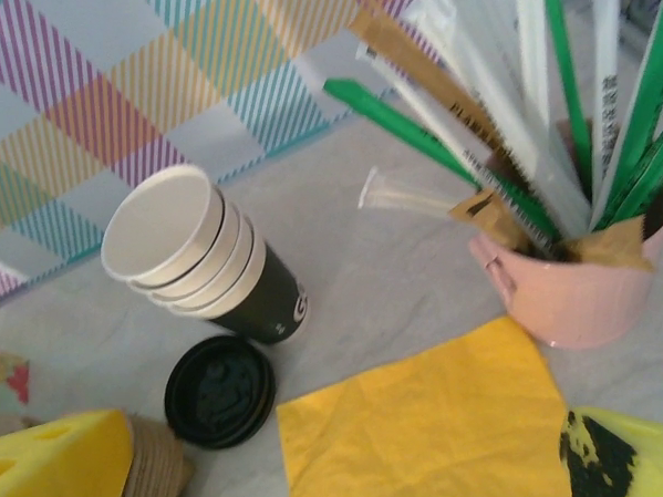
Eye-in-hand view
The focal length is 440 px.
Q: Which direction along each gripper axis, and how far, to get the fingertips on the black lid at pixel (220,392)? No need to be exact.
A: Move 0.10 m left, 0.18 m down and 0.21 m forward.
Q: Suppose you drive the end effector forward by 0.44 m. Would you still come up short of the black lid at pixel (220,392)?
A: no
